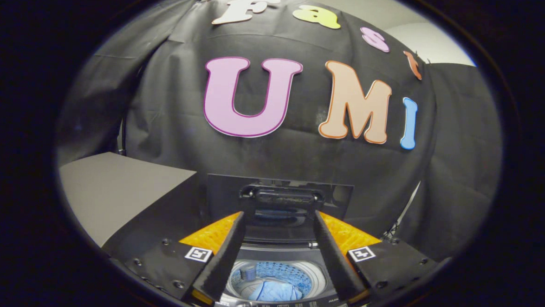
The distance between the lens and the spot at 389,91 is 43.0 centimeters.
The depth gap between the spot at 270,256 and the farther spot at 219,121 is 14.3 centimeters.
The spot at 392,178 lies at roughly 52.4 centimeters from the camera.
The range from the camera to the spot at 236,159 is 47.3 centimeters.
